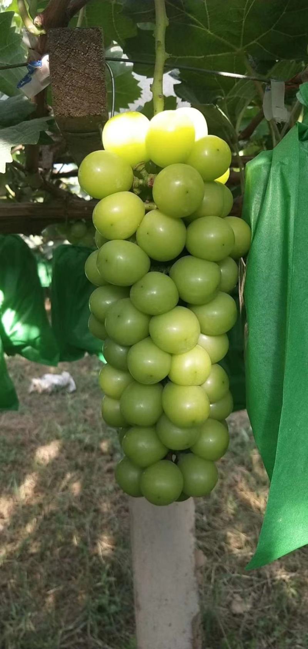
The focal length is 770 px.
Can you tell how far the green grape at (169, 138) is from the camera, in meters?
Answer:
approx. 0.395 meters
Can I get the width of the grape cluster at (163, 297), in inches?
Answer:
approx. 2.9 inches
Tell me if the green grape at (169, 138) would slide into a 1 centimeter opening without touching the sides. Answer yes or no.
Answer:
no
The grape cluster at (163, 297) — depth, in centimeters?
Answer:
approx. 40.6 centimeters
